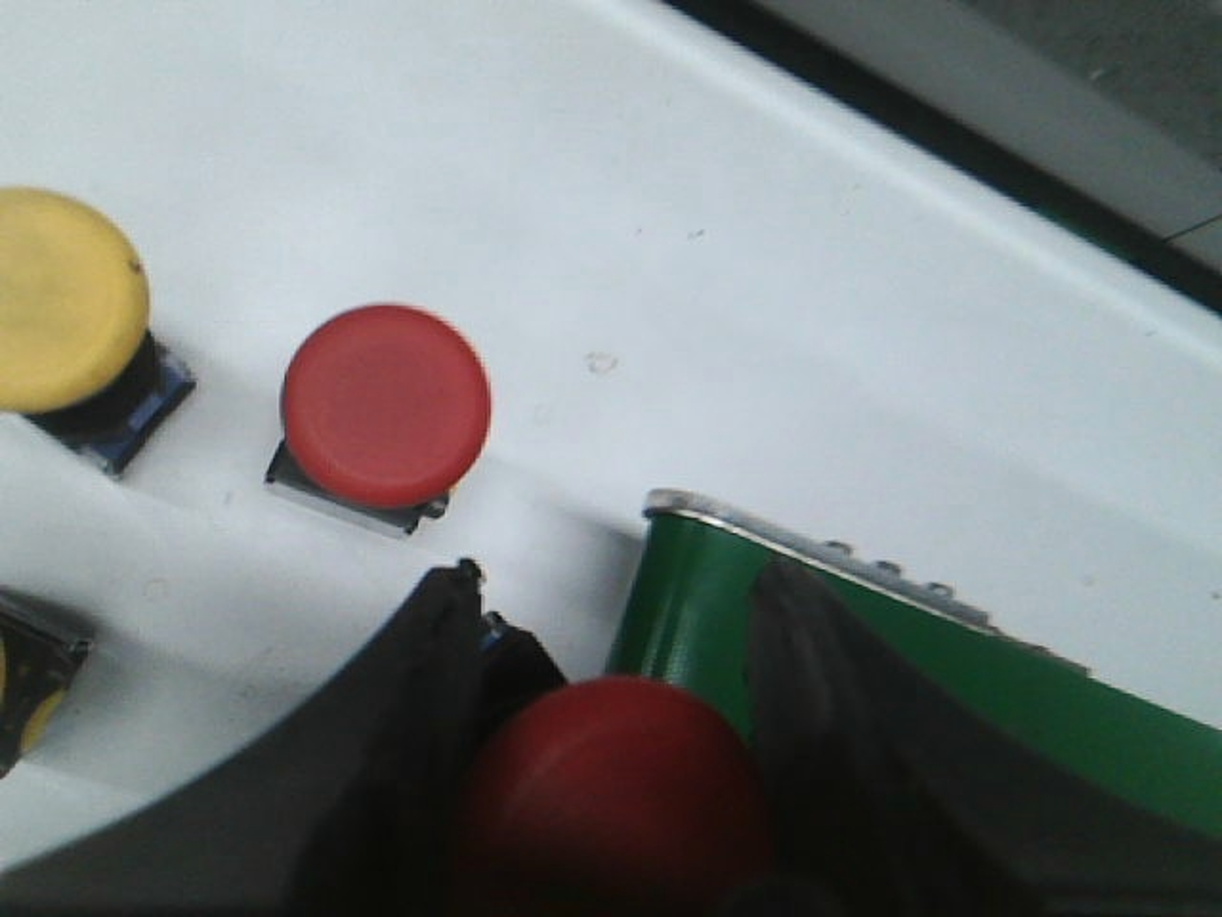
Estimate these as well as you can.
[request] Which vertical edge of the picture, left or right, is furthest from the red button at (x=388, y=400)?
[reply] Right
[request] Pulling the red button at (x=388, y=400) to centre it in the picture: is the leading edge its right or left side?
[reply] Right
